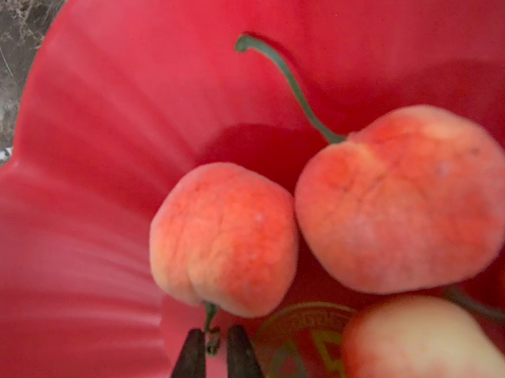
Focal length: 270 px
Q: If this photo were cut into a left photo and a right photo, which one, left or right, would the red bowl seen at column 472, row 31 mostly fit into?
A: right
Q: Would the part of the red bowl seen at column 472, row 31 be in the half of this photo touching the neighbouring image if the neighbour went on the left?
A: no
